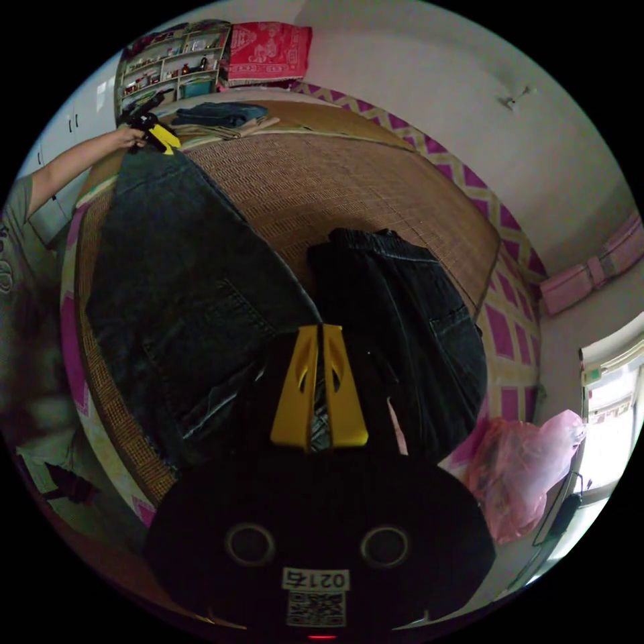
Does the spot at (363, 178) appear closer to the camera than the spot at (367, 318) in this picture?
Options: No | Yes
No
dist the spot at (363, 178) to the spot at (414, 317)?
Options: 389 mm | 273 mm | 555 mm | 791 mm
555 mm
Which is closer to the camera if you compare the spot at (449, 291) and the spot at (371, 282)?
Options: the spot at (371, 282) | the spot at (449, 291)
the spot at (371, 282)
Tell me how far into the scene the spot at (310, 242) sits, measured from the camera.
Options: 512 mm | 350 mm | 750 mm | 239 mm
350 mm
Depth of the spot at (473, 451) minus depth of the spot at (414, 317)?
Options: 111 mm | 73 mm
73 mm
